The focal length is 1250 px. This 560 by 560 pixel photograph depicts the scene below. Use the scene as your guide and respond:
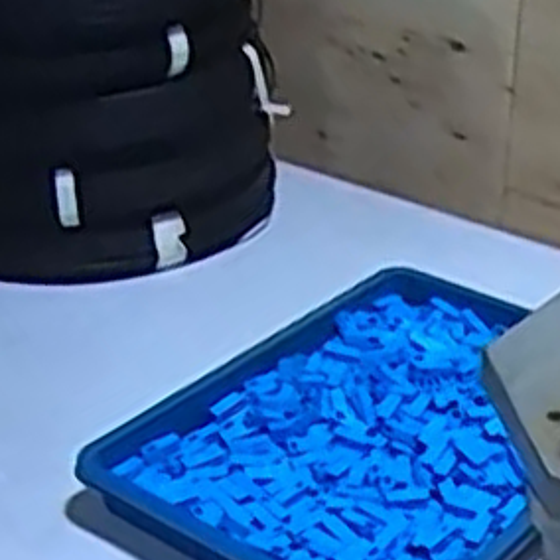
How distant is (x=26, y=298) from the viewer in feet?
3.100

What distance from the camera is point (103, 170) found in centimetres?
91.0

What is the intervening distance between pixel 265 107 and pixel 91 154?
0.488 feet

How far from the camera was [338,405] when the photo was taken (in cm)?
76.8

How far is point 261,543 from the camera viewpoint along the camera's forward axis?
65.5cm

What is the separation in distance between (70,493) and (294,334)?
183 millimetres

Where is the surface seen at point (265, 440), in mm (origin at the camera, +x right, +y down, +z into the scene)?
(-9, 96, 741)

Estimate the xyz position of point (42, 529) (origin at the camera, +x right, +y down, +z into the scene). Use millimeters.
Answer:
(-133, 140, 692)

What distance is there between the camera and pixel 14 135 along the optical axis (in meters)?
0.890

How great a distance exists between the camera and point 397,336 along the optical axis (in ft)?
2.679

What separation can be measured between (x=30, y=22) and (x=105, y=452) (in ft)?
0.982

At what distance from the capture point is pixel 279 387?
774 mm

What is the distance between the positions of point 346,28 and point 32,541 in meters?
0.666

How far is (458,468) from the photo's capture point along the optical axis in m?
0.697

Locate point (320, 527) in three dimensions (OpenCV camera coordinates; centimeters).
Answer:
(2.2, 13.5, 67.1)

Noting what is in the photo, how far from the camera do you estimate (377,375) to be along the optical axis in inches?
30.73
